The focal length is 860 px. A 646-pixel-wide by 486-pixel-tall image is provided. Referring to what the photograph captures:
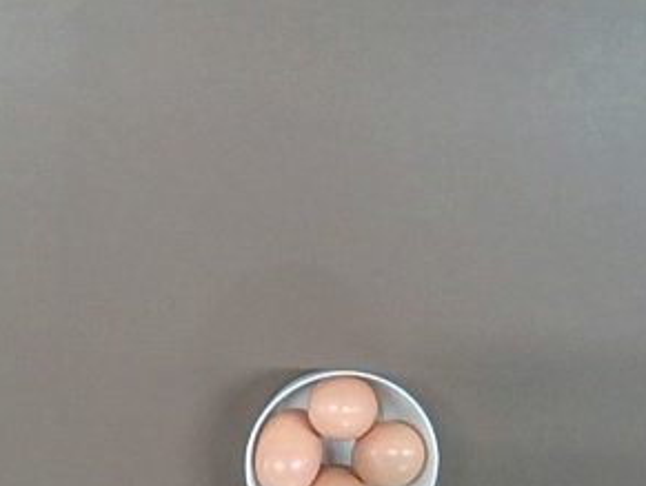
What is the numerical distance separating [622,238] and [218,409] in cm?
28.3

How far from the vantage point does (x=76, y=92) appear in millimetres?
521

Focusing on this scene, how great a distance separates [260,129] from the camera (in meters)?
0.541

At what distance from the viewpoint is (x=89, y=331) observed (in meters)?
0.539

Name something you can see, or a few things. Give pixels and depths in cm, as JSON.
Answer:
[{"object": "bowl", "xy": [342, 462], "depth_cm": 55.0}]

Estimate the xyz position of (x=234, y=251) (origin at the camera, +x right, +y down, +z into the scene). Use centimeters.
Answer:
(-5.7, 0.6, 54.7)

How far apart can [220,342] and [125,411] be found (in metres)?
0.078

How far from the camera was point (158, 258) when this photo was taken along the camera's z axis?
0.540m

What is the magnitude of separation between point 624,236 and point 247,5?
0.926 feet

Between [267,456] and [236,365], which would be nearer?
[267,456]

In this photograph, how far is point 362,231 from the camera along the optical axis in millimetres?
558

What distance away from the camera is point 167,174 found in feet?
1.755

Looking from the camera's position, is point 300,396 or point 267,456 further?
point 300,396

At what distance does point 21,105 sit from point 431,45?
25.7 cm

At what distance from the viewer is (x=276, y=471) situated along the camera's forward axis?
1.690 ft

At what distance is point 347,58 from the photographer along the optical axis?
21.42 inches

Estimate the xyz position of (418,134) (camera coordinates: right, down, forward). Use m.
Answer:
(0.058, -0.068, 0.556)
